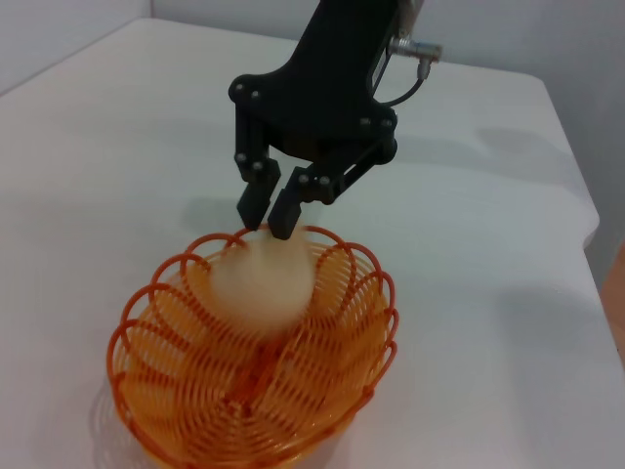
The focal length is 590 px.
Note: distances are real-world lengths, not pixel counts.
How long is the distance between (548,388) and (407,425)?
0.096 meters

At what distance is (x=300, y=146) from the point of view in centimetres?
29.4

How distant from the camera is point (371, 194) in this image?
517 mm

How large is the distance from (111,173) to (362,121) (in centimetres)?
28.8

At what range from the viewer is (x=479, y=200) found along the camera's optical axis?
52.9cm

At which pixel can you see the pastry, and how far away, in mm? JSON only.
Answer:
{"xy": [262, 283], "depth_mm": 312}

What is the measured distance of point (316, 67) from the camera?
0.290 metres

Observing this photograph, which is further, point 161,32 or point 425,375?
point 161,32

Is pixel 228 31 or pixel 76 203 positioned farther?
pixel 228 31

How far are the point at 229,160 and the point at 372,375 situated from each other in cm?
28.4

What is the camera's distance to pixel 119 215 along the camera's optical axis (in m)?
0.453

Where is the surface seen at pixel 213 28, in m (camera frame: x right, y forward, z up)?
(-0.133, 0.859, 0.299)

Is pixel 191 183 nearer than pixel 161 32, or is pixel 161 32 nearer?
pixel 191 183

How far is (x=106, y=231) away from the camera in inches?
17.15

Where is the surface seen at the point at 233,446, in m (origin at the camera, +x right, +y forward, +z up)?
(-0.035, 0.290, -0.101)

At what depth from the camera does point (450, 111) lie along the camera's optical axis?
0.687 meters

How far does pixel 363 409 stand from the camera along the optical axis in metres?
0.332

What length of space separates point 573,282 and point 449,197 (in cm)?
12.8
